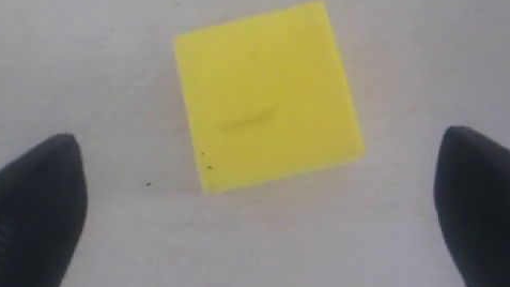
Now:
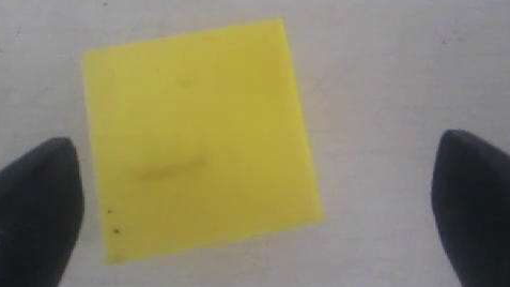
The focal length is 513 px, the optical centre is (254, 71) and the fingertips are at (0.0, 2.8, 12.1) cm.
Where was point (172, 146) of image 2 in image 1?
[247, 105]
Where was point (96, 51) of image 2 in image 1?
[184, 37]
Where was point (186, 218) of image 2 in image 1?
[261, 157]
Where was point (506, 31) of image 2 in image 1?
out of view
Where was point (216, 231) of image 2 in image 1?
[284, 166]
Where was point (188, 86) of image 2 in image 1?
[256, 59]
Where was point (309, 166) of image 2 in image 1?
[352, 115]
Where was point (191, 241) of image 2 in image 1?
[266, 173]
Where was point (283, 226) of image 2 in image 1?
[335, 161]
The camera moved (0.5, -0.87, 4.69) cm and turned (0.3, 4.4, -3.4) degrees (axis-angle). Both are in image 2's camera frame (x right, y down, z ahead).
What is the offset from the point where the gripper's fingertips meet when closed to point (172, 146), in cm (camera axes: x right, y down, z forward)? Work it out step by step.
Same point in image 1: (247, 105)
Lens distortion: small
Corrected for the turn = (247, 105) rotated by (-0.3, -4.4, 3.4) degrees = (205, 106)
Disparity in y = 106 - 146 = -40 px
Pixels from centre = 106 - 71 = 35 px
Depth = (focal length * move down - pixels from centre * move ahead) / disparity = (513 * (-0.87) - 35 * 4.69) / (-40) = (-446.31 - 164.15) / (-40) = -610.46 / (-40) = 15.3 cm
Right of the camera = (x - centre x) * depth / focal length = (172 - 254) * 15.3 / 513 = -2.4 cm
Down from the camera = (y - centre y) * depth / focal length = (146 - 71) * 15.3 / 513 = 2.2 cm
Offset = (right, down, depth) - fingertips = (-2.4, 2.2, 15.3) - (0.0, 2.8, 12.1) = (-2.4, -0.6, 3.2) cm
Between the fingers? no
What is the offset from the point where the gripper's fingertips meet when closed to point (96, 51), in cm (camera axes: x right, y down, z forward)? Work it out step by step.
Same point in image 1: (184, 37)
Lens distortion: small
Corrected for the turn = (184, 37) rotated by (-0.3, -4.4, 3.4) degrees = (146, 34)
Disparity in x = 146 - 96 = 50 px
Pixels from centre = 146 - 254 = -108 px
Depth = (focal length * move right - pixels from centre * move ahead) / disparity = (513 * 0.5 - (-108) * 4.69) / 50 = (256.5 - (-506.52)) / 50 = 763.02 / 50 = 15.3 cm
Right of the camera = (x - centre x) * depth / focal length = (96 - 254) * 15.3 / 513 = -4.7 cm
Down from the camera = (y - centre y) * depth / focal length = (51 - 71) * 15.3 / 513 = -0.6 cm
Offset = (right, down, depth) - fingertips = (-4.7, -0.6, 15.3) - (0.0, 2.8, 12.1) = (-4.7, -3.4, 3.2) cm
Between the fingers? no
